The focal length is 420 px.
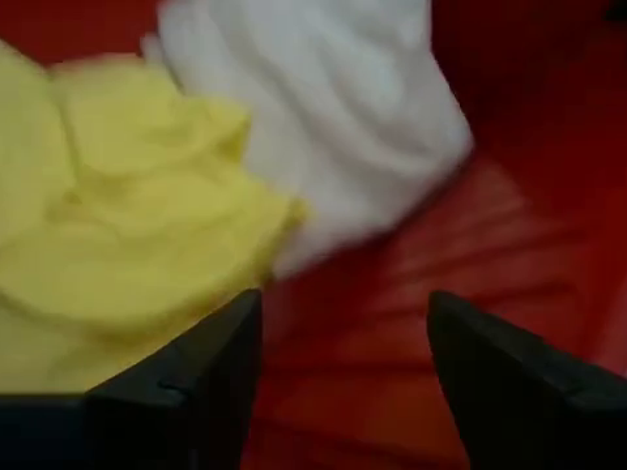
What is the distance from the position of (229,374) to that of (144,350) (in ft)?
0.517

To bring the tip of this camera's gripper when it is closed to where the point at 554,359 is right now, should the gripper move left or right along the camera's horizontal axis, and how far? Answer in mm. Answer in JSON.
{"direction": "right", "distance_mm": 29}

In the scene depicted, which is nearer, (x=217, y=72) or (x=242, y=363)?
(x=242, y=363)

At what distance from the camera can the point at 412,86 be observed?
323mm

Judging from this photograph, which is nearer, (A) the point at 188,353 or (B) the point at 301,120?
(A) the point at 188,353

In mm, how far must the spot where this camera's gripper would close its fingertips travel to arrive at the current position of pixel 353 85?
230

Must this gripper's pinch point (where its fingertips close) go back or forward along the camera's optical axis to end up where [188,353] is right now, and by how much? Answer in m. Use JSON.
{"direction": "back", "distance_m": 0.039}

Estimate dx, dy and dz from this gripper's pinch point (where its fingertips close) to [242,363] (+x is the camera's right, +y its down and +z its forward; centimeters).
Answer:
(-2.5, 0.5, -2.6)

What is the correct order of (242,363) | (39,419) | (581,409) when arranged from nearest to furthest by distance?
1. (39,419)
2. (581,409)
3. (242,363)

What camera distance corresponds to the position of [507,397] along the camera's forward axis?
0.071 m

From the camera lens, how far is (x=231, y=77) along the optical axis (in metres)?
0.285

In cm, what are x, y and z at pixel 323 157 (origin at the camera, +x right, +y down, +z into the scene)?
(0.7, -5.6, 30.5)

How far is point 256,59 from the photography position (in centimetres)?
28.7

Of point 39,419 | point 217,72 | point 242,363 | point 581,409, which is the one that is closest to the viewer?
point 39,419

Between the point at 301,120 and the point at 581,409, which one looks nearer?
the point at 581,409

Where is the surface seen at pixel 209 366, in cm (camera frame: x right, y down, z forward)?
(-1.6, 2.0, 6.6)

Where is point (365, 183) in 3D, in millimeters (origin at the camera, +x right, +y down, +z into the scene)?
(38, -38, 316)

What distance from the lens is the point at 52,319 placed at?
195 millimetres

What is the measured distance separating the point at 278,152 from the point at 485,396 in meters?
0.238

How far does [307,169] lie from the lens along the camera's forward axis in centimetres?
30.0

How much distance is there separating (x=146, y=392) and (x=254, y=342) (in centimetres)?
3.6

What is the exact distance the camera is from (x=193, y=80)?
279 mm

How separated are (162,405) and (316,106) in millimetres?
269

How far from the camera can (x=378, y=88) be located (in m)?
0.306

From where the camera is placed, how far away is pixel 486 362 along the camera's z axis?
77mm

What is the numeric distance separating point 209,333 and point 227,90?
236 mm
